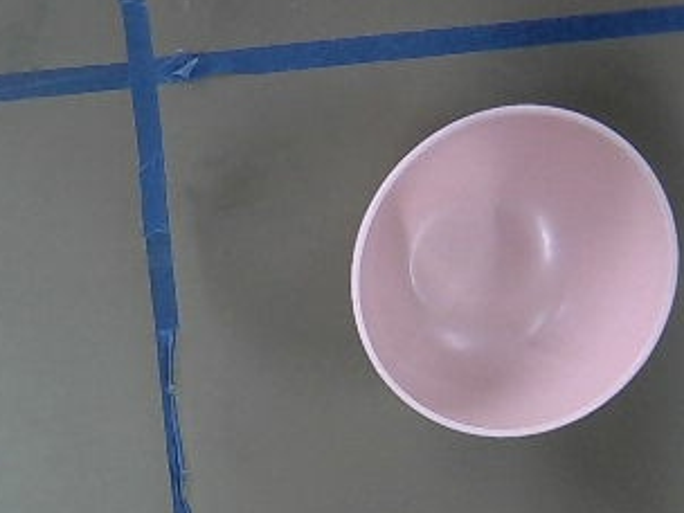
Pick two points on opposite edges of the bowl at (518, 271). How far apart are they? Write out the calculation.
True size ~ 11.9 cm
Opposite edges: (514, 106), (514, 435)
Apparent size = 435 - 106 = 329 px
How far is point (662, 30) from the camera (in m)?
0.410
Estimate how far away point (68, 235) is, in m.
0.415
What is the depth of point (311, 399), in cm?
43.8
